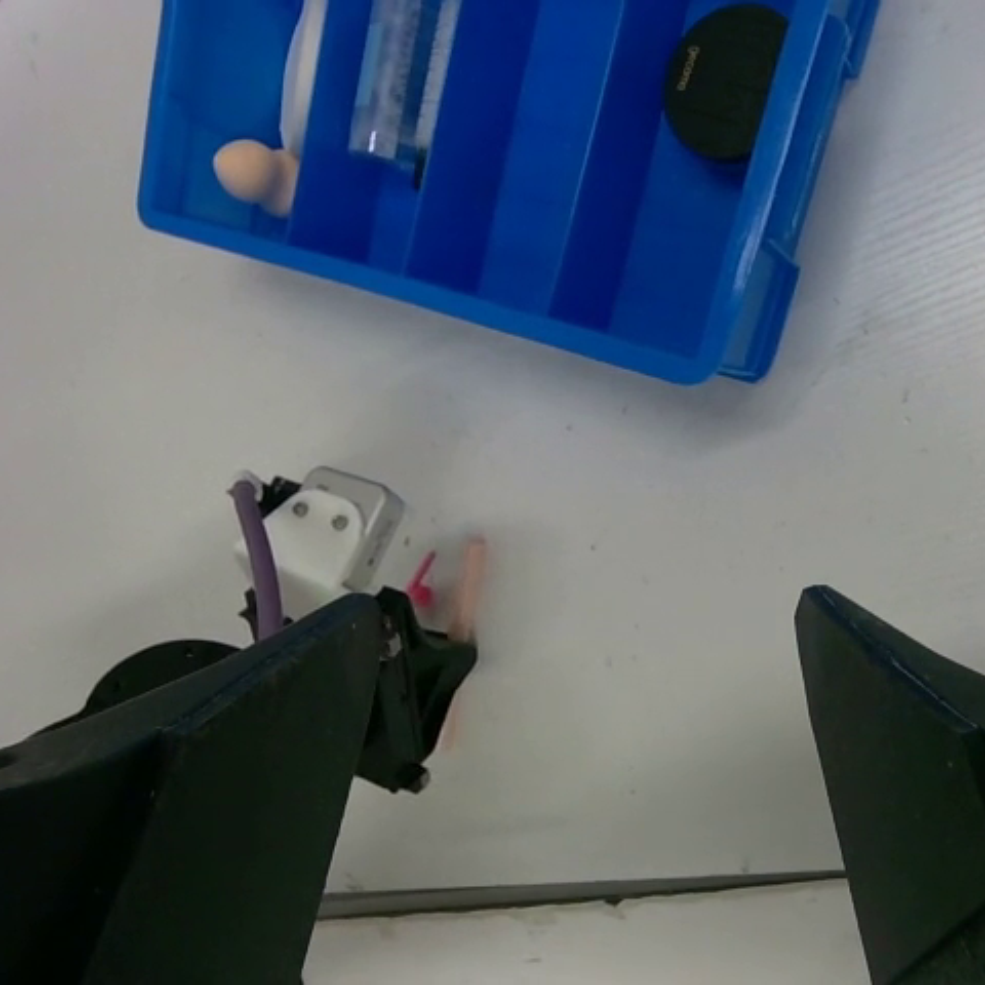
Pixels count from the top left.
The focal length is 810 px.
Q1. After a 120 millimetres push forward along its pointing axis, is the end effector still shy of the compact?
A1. yep

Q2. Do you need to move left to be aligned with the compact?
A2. nope

